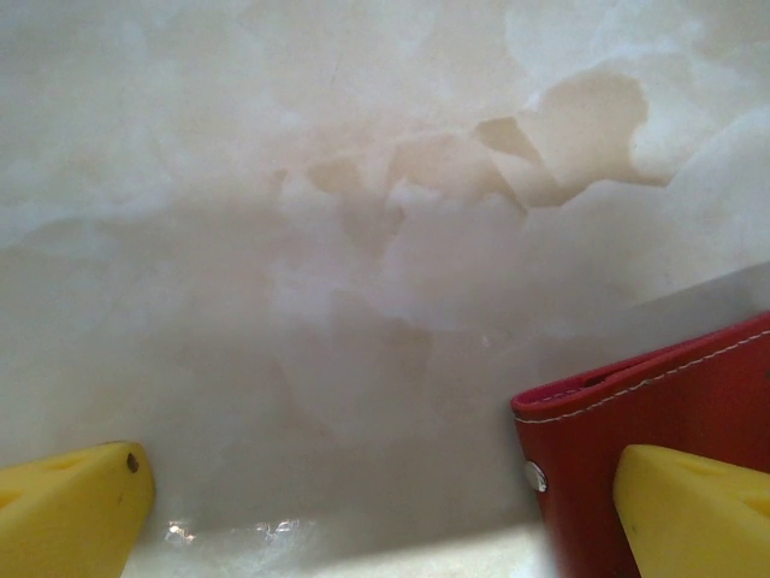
fingers to the red card holder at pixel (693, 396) forward along the approach axis	9 mm
the small shiny metal stud L-R distance from jaws	right by 32 mm
the red card holder horizontal side vs hand	right
camera depth of the small shiny metal stud	100 mm
